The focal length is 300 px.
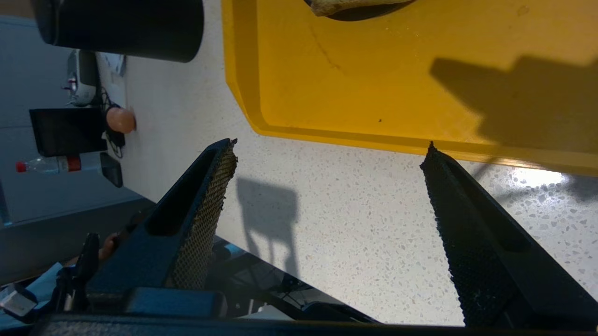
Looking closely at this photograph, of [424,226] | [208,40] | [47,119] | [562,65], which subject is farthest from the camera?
[47,119]

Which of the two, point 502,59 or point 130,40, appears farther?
point 130,40

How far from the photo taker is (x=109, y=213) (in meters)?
1.714

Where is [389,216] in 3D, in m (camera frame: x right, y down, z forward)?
(0.084, 0.044, 0.279)

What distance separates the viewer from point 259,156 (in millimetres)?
388

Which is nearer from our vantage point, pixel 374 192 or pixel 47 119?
pixel 374 192

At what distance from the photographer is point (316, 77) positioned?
0.995 feet

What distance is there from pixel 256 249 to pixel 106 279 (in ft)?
1.246

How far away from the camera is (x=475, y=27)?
20.5 centimetres

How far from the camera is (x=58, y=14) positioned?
14.12 inches

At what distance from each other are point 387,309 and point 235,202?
0.824ft

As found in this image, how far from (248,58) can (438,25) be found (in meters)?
0.217

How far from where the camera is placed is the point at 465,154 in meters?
0.211

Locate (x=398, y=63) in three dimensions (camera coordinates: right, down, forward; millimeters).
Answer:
(81, -85, 245)

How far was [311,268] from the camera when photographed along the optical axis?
0.363 m

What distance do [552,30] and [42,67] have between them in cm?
167.0

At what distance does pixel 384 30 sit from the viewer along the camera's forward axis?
24.8 cm

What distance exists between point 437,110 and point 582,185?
9.9 cm

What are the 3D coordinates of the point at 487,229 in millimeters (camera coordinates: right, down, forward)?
(54, 18, 85)

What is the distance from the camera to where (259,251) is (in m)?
0.429

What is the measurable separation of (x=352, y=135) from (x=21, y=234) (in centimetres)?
194.5

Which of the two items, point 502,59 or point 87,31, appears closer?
point 502,59

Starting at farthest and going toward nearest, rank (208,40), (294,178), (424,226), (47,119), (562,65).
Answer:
(47,119) → (208,40) → (294,178) → (424,226) → (562,65)
